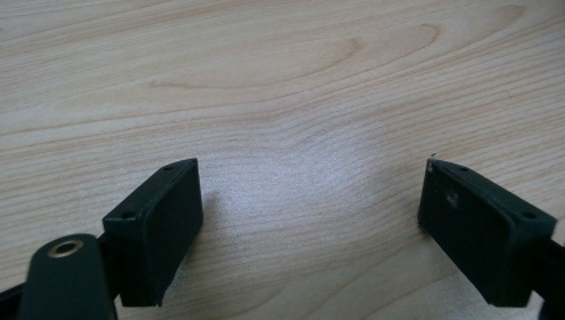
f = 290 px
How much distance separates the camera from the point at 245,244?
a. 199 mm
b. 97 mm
b
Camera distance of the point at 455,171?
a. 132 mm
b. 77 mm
b
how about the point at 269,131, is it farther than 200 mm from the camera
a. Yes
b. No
b
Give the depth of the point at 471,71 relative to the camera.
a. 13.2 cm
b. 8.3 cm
a
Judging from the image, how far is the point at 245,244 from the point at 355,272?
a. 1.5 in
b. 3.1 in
a
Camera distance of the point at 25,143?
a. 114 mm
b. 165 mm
a
